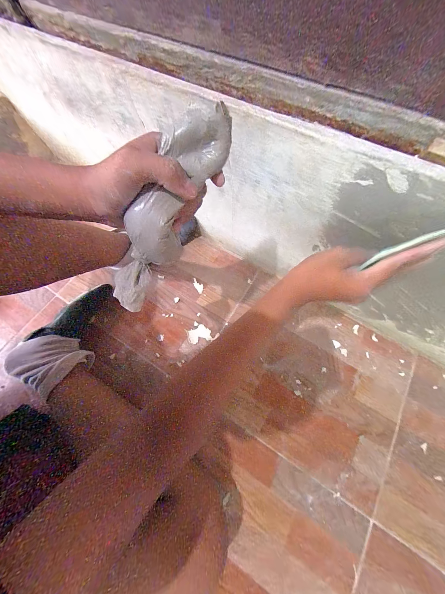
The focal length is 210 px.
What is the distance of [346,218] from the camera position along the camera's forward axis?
0.943ft

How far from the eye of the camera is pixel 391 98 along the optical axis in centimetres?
19.8

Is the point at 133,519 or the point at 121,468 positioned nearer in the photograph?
the point at 133,519

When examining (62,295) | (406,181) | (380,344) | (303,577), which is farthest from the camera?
(62,295)

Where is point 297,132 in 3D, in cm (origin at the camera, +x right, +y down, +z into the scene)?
(8.4, -18.4, 22.9)

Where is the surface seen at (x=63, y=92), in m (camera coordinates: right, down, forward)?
(-0.297, -0.382, 0.383)

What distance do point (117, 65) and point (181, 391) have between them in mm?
545

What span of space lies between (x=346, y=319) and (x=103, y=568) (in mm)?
591

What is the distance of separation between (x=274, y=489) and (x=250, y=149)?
0.560 metres

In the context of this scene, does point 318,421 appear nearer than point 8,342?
Yes

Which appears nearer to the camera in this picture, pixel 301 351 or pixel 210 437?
pixel 210 437

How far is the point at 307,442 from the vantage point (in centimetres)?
39.8

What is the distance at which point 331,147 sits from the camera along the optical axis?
22.6cm

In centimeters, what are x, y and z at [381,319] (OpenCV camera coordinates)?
(33.6, 4.6, 43.2)

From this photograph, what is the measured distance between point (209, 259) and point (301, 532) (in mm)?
564

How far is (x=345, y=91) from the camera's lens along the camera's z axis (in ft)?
0.688

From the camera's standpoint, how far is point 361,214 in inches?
10.65

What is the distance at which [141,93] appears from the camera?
0.988 feet

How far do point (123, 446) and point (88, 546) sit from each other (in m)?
0.121

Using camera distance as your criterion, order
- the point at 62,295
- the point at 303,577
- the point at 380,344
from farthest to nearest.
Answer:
the point at 62,295, the point at 380,344, the point at 303,577

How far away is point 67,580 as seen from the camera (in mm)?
267

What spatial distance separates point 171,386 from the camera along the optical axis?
17.57 inches

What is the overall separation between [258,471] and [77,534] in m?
0.294
